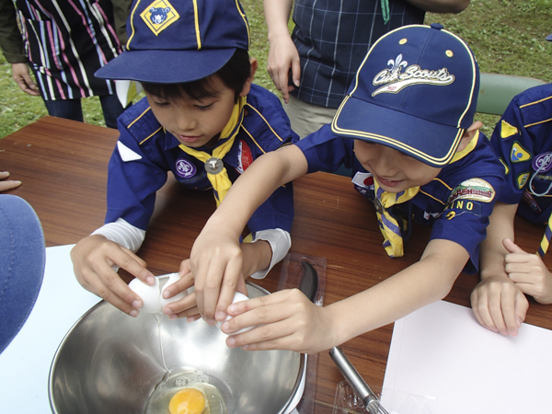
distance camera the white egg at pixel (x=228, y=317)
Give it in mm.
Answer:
588 millimeters
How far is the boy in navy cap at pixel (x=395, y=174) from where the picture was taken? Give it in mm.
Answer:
721 millimeters
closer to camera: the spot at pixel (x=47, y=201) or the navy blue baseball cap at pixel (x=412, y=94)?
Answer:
the navy blue baseball cap at pixel (x=412, y=94)
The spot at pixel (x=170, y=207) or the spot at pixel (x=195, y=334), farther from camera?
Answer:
the spot at pixel (x=170, y=207)
